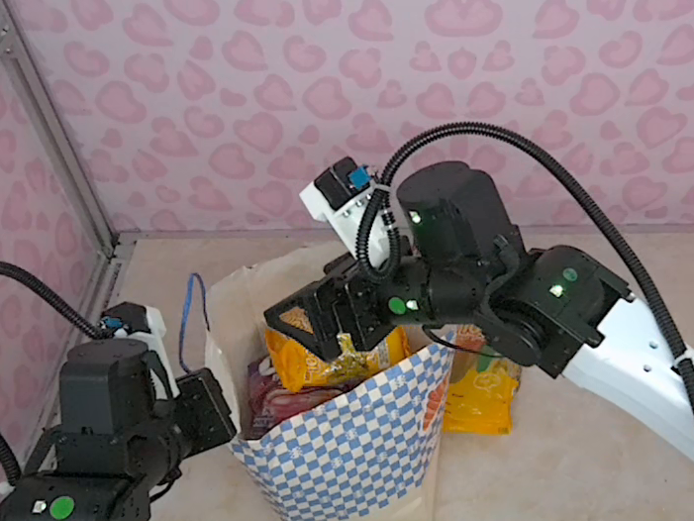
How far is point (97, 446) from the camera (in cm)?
52.2
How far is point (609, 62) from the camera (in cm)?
104.1
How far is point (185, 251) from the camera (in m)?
1.212
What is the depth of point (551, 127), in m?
1.114
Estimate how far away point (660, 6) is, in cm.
97.7
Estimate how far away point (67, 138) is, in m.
1.090
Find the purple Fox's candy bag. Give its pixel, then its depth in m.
(268, 403), 0.869 m
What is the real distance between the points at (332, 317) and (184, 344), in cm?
17.6
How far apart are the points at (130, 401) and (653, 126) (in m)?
0.870
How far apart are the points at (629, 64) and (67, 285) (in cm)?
90.8
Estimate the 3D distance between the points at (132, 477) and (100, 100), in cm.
72.2
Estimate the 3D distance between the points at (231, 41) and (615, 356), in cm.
74.7
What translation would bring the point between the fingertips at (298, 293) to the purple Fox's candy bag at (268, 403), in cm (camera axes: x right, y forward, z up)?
-6.7, 19.2, -12.8
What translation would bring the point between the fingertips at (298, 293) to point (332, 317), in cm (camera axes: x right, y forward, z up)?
4.1, -8.4, -1.9
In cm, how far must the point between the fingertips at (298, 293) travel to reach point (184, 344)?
11.7
